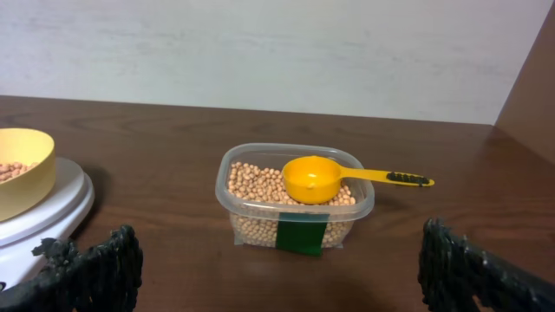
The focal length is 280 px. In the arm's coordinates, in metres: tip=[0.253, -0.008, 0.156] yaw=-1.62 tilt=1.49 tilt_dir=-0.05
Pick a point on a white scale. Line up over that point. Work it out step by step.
White scale: pixel (50, 220)
Going straight down, the gripper lands: below the image
Error right in the image ≈ -0.215 m
Error up in the image ≈ 0.139 m
Image right, in the arm's axes = (cos(yaw), sin(yaw)) = (cos(-1.62), sin(-1.62)) = (-0.049, -0.999)
Image up, in the arm's axes = (-sin(yaw), cos(yaw)) = (0.999, -0.049)
Move = error right × image right + error up × image up = -0.215 × (-0.049, -0.999) + 0.139 × (0.999, -0.049) = (0.149, 0.208) m
Goal = tip + move = (0.253, -0.008) + (0.149, 0.208) = (0.402, 0.200) m
Length of the move = √(0.149² + 0.208²) = 0.256 m
Lined up already (within 0.02 m)? 0.256 ≥ 0.02, so no
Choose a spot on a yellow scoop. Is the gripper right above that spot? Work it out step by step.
Yellow scoop: pixel (313, 173)
Going straight down, the gripper lands: below the image
Error right in the image ≈ 0.044 m
Error up in the image ≈ 0.188 m
Image right, in the arm's axes = (cos(yaw), sin(yaw)) = (cos(-1.62), sin(-1.62)) = (-0.049, -0.999)
Image up, in the arm's axes = (-sin(yaw), cos(yaw)) = (0.999, -0.049)
Move = error right × image right + error up × image up = 0.044 × (-0.049, -0.999) + 0.188 × (0.999, -0.049) = (0.186, -0.053) m
Goal = tip + move = (0.253, -0.008) + (0.186, -0.053) = (0.439, -0.061) m
Length of the move = √(0.186² + (-0.053)²) = 0.193 m
Lined up (within 0.02 m)? 0.193 ≥ 0.02, so no
